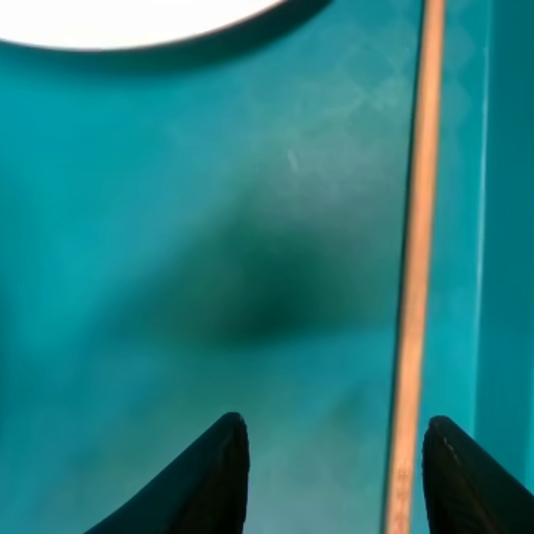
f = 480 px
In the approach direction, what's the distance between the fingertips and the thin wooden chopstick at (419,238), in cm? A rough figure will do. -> Approx. 7 cm
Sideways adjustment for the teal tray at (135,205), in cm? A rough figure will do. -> 6 cm left
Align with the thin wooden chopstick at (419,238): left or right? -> Right
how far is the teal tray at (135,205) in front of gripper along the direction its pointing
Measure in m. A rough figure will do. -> Approx. 0.06 m
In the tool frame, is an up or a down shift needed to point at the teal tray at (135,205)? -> Up
